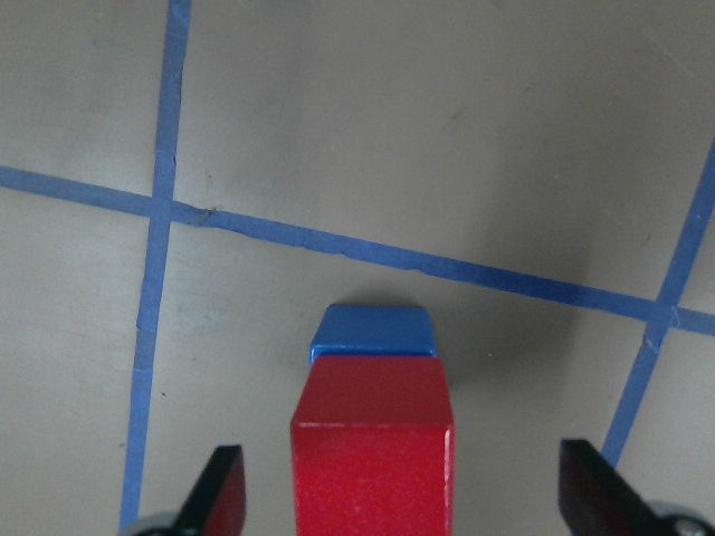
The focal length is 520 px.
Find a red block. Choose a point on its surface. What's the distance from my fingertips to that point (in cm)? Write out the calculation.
Where the fingertips would meet: pixel (399, 458), depth ~ 16.0 cm
Red block: pixel (373, 423), depth ~ 15.9 cm
Ahead = object depth - fingertip depth = 15.9 - 16.0 = -0.1 cm
Right of the fingertips ~ -0.8 cm
Down from the fingertips ~ -1.1 cm
Total distance = sqrt(ahead**2 + right**2 + down**2) = sqrt((-0.1)**2 + (-0.8)**2 + (-1.1)**2) = 1.4 cm
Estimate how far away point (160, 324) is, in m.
0.256
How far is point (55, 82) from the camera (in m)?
0.231
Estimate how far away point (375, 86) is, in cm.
22.2
